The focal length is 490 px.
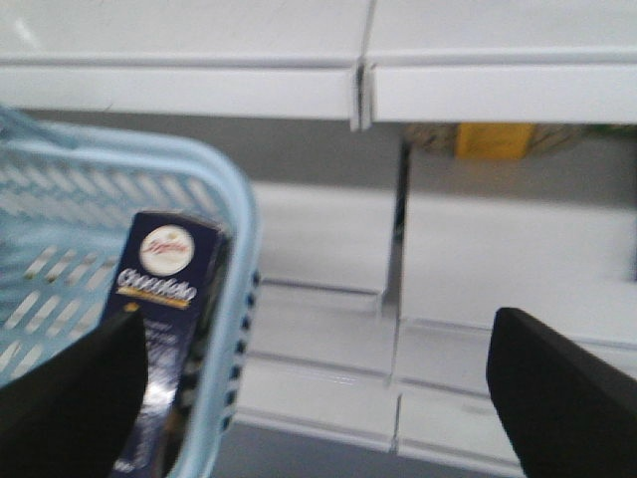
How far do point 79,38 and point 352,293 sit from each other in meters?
0.336

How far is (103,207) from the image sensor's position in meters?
0.352

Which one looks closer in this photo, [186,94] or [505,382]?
[505,382]

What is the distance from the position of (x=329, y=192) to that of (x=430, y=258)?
15.0 cm

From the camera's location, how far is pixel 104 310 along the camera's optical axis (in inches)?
8.85

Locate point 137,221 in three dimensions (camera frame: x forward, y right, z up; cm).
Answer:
(24.1, -8.8, 0.1)

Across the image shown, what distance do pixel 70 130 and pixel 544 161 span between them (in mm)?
499

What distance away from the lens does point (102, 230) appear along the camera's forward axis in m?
0.386

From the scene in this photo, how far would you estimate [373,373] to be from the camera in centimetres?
58.1

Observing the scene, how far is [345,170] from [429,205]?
0.117 metres

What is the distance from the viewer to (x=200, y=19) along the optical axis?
0.982 ft

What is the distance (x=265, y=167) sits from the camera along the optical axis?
0.638m

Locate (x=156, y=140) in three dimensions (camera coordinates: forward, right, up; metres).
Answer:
(0.274, -0.090, 0.046)

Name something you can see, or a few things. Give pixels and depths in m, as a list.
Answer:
- cookies (164, 289): 0.225 m
- light blue basket (234, 199): 0.253 m

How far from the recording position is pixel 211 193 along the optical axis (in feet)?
0.907

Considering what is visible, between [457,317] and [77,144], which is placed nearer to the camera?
[77,144]

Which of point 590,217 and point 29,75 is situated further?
point 590,217

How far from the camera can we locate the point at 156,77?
0.285m
